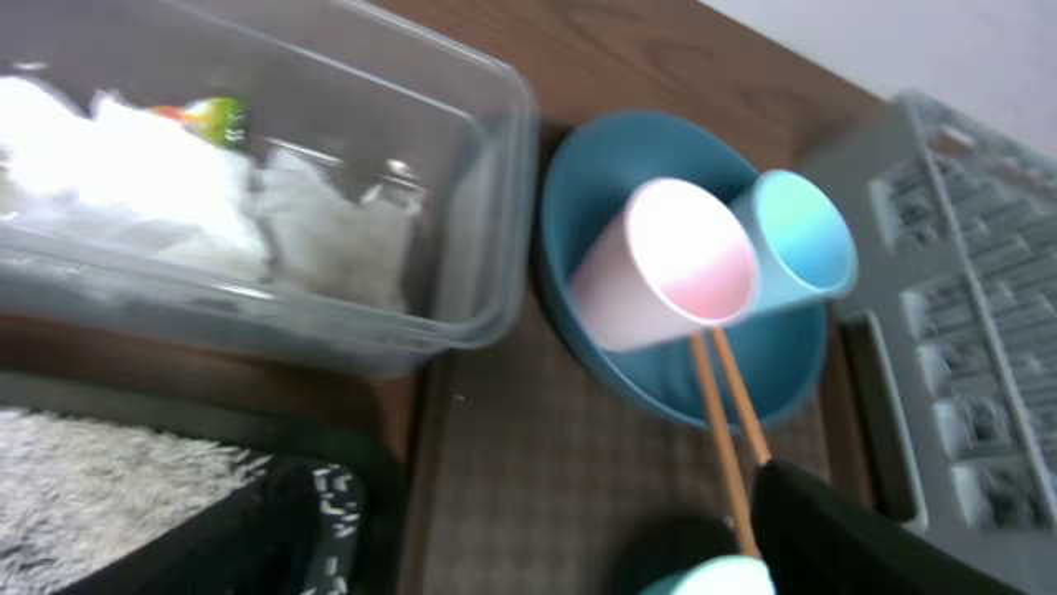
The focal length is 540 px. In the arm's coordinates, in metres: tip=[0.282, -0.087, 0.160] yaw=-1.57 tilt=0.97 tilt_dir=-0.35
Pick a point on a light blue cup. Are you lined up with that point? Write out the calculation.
Light blue cup: pixel (786, 214)
Spot straight below the gripper: (358, 518)
Error right in the image ~ 0.217 m
Error up in the image ~ 0.175 m
Image right, in the arm's axes = (cos(yaw), sin(yaw)) = (cos(-1.57), sin(-1.57)) = (0.001, -1.000)
Image up, in the arm's axes = (-sin(yaw), cos(yaw)) = (1.000, 0.001)
Move = error right * image right + error up * image up = 0.217 * (0.001, -1.000) + 0.175 * (1.000, 0.001) = (0.175, -0.217) m
New position = tip + move = (0.282, -0.087) + (0.175, -0.217) = (0.457, -0.304) m
Distance to move = sqrt(0.175**2 + (-0.217)**2) = 0.279 m
Lined up (within 0.02 m)? 0.279 >= 0.02, so no
